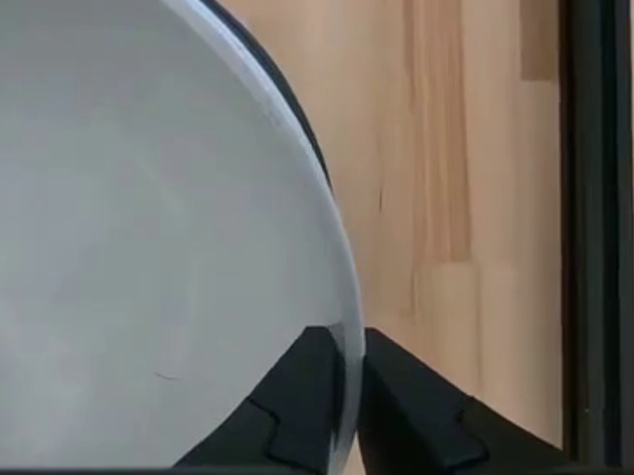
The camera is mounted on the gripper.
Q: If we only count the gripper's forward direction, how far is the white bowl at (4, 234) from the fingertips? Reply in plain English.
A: About 0.038 m.
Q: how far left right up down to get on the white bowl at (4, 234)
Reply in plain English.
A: Move 0.083 m left and 0.011 m up to align with the white bowl at (4, 234).
